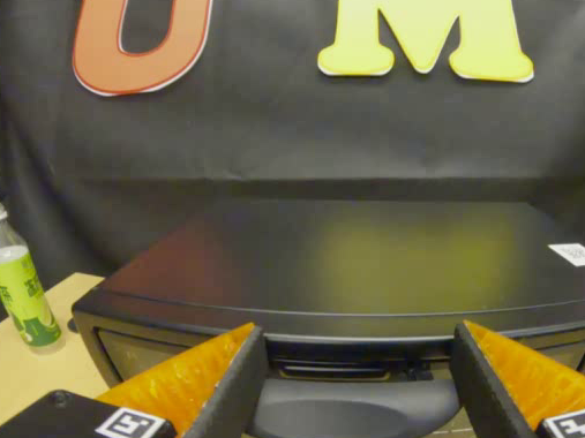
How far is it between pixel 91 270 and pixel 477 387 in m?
0.675

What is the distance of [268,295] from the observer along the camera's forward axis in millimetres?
174

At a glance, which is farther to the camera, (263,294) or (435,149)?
(435,149)

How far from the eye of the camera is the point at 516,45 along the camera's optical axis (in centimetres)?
45.2

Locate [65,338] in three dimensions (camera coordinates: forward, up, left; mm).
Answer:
(402, -177, 303)

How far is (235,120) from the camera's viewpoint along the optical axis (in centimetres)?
51.6

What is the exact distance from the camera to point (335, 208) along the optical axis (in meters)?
0.311

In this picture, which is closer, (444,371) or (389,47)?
(444,371)

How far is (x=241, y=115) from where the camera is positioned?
1.687ft

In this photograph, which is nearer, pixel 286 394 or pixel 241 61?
pixel 286 394

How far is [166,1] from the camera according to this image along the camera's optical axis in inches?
19.68

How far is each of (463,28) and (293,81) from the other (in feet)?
0.917

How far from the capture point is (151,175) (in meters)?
0.542

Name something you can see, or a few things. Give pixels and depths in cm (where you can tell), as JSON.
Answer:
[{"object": "green bottle", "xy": [21, 289]}, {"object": "toaster oven", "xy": [364, 266], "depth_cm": 19.9}]

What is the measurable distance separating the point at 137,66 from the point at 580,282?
625 mm

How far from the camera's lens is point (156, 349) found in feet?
0.524

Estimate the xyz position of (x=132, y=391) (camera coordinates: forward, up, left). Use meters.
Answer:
(0.098, -0.060, 0.052)

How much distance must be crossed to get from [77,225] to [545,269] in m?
0.663
